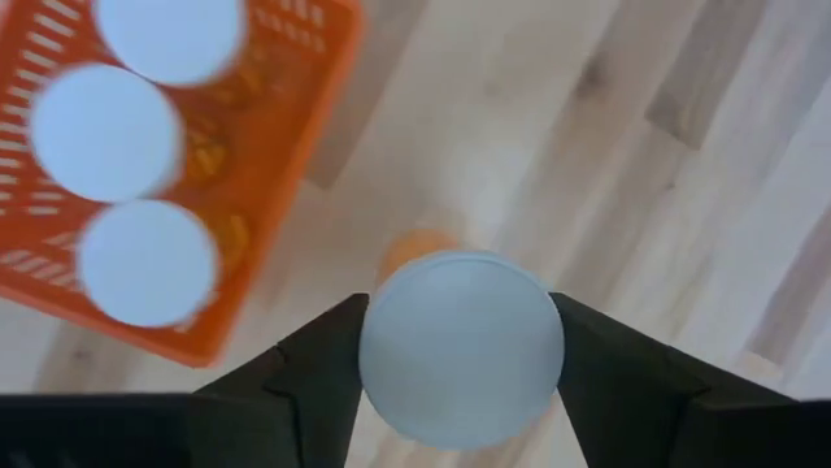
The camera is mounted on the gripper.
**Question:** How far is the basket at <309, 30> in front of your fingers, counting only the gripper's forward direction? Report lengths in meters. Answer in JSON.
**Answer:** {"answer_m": 0.113}

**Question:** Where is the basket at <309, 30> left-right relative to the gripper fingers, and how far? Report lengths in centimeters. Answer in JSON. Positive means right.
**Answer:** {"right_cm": -5.8}

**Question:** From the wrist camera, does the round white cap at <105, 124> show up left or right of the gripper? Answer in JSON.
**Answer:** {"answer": "left"}

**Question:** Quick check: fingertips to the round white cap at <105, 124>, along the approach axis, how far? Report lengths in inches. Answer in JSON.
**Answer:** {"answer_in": 1.8}

